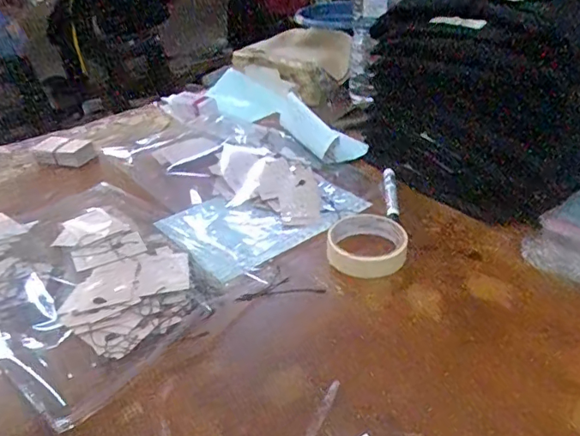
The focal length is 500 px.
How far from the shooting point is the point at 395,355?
1.464ft

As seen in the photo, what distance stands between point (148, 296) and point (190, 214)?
17.6cm

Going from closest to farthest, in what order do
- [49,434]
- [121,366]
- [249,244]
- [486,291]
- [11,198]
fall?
[49,434], [121,366], [486,291], [249,244], [11,198]

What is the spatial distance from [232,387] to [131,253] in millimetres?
232

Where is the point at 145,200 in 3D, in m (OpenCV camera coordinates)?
(-0.199, -0.024, 0.689)

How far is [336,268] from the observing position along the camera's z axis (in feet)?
1.791

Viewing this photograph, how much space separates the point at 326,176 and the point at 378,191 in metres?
0.082

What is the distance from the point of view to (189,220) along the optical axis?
0.636 meters

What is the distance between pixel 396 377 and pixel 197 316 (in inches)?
7.69

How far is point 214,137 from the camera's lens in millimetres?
823

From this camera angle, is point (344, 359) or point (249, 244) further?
point (249, 244)

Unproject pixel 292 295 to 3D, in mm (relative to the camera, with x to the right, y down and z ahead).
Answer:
(2, 81, 522)

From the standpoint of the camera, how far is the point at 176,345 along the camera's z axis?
461 mm

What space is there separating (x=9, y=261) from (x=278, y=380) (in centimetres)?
35.3

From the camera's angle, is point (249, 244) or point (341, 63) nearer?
point (249, 244)

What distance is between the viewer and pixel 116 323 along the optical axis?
0.472 meters

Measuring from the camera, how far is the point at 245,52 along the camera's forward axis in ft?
3.159

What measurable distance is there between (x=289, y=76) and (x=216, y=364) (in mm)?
594

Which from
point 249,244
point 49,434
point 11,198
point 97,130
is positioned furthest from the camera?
point 97,130

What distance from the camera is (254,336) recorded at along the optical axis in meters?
0.480

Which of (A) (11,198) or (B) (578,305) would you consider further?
(A) (11,198)

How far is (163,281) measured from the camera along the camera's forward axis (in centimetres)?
51.1

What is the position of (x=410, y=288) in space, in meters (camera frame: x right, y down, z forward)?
(0.124, 0.073, 0.514)
